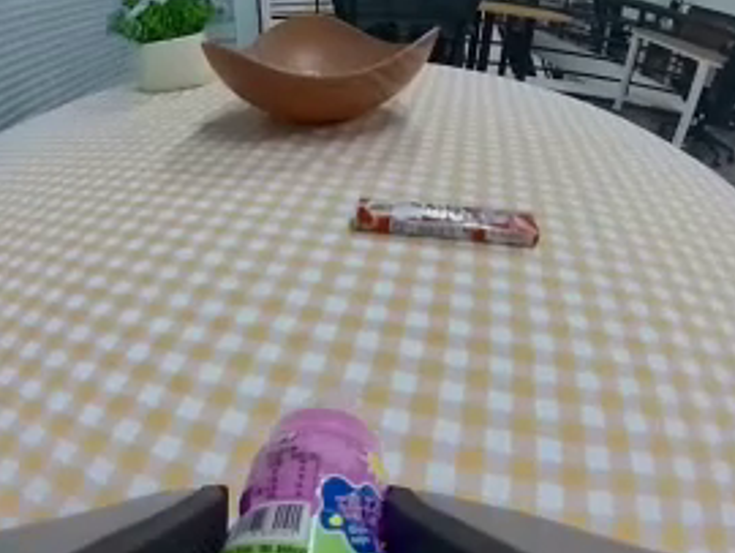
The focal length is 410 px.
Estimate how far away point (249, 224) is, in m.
0.28
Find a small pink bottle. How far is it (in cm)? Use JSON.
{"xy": [311, 529], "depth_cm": 8.5}
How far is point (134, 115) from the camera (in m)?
0.50
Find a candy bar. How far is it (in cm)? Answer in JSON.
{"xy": [447, 222], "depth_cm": 24.9}
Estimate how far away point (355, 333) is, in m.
0.20
